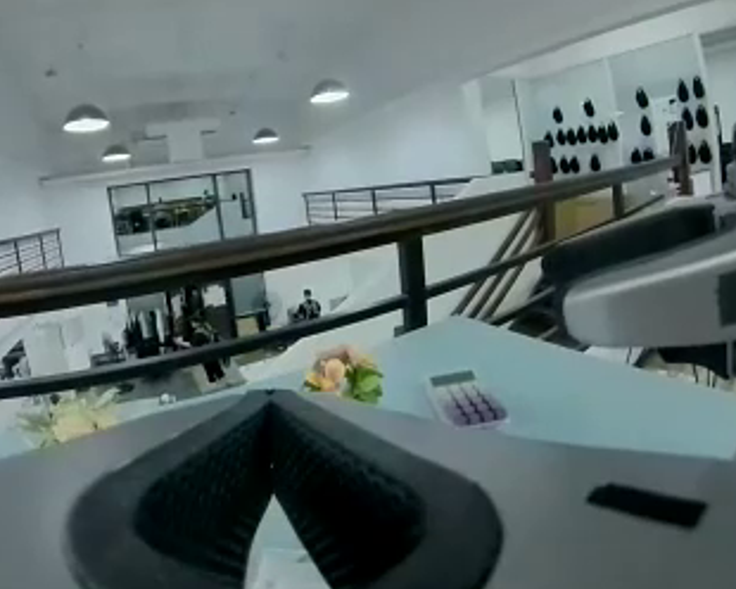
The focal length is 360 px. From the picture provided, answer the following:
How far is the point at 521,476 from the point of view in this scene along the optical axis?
0.07 m

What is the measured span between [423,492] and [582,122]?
5.75 meters

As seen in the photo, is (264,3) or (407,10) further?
(407,10)

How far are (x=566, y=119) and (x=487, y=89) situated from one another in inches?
47.49

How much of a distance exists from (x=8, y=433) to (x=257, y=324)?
6.98 metres

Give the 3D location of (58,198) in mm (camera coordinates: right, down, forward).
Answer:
(-5309, -1455, 4554)

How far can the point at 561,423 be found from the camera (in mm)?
510

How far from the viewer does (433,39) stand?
359.3 cm

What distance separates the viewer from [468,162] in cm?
453.4

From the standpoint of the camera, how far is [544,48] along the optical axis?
3003 mm

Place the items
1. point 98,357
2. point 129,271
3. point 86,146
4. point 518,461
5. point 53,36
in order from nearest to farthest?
point 518,461 → point 129,271 → point 53,36 → point 86,146 → point 98,357

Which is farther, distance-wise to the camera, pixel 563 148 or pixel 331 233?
pixel 563 148

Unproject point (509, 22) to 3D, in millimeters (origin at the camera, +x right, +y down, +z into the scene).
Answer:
(1575, -2553, 2961)

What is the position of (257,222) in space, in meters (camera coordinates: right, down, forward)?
(-2.098, -1.364, 6.594)

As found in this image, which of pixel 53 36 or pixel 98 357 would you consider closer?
pixel 53 36

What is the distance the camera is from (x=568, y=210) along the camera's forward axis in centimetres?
415.5

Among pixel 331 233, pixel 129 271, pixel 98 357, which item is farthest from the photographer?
pixel 98 357

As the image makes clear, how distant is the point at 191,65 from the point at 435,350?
5085 millimetres

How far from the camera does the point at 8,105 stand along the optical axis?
2445 millimetres

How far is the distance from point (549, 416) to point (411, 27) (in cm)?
453.5

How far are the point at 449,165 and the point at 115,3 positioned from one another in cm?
451.0

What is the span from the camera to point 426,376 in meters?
0.67

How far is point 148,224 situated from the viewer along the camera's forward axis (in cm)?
557.1
